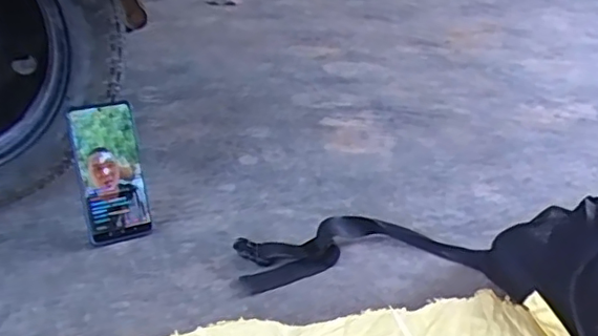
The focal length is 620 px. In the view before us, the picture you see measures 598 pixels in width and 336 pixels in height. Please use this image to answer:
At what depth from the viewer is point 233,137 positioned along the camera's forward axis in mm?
1091

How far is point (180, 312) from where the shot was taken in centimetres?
68.0

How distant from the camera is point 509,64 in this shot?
1.631m

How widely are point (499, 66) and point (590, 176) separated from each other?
0.608 meters

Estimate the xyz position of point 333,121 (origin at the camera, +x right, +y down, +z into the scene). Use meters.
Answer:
(0.065, -0.089, 1.184)

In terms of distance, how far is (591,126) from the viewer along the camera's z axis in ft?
4.219

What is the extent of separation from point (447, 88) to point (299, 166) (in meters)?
0.558

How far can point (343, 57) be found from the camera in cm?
154.5

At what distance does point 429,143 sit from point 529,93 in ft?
1.476

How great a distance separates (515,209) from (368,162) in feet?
0.802

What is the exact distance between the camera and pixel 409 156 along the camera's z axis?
107.8cm

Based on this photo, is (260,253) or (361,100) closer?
(260,253)

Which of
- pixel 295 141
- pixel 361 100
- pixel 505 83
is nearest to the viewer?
pixel 295 141

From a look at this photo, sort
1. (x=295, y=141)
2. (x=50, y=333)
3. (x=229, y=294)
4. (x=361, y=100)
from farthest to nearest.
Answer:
(x=361, y=100)
(x=295, y=141)
(x=229, y=294)
(x=50, y=333)

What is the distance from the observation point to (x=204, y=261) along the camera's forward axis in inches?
30.06

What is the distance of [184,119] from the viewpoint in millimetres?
1141

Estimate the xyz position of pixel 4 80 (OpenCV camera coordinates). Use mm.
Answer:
(-363, -108, 766)

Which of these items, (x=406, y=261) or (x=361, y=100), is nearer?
(x=406, y=261)

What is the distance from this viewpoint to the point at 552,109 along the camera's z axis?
1.352m

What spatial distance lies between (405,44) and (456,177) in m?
0.773

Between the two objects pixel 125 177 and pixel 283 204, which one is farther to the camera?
pixel 283 204

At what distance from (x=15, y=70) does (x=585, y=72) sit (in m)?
1.417

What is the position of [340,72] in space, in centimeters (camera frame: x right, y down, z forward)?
(9.7, -22.1, 144.7)
